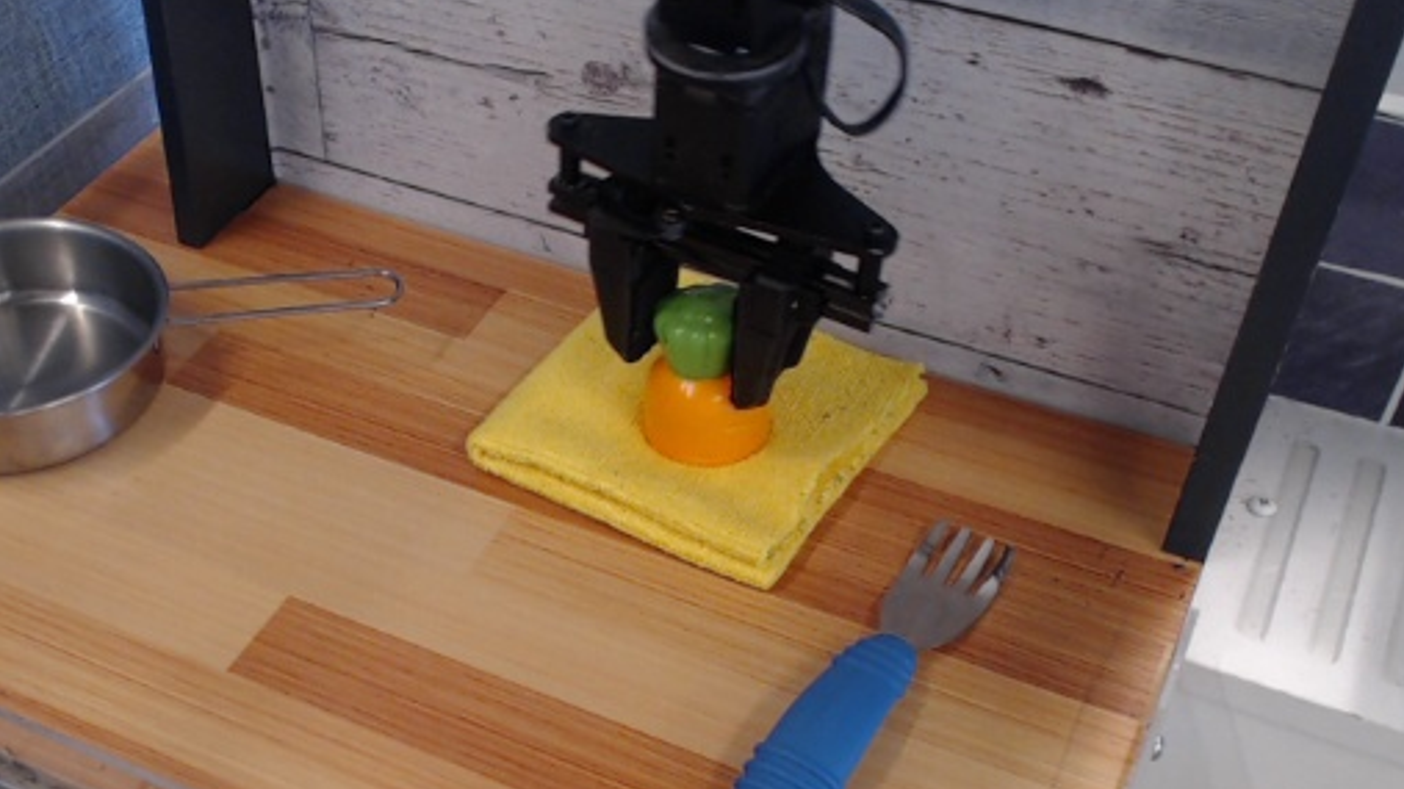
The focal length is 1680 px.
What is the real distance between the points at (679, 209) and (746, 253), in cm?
2.4
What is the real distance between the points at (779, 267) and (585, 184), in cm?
6.5
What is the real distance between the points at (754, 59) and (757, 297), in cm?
6.9
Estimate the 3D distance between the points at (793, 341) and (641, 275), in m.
0.05
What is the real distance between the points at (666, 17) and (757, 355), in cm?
9.9
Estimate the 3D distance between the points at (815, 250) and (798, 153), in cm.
2.9
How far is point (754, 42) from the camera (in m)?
0.40
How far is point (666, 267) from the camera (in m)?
0.49
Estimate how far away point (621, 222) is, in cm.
46.3
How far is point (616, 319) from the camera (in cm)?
48.6
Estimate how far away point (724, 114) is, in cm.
41.6
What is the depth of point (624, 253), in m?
0.46
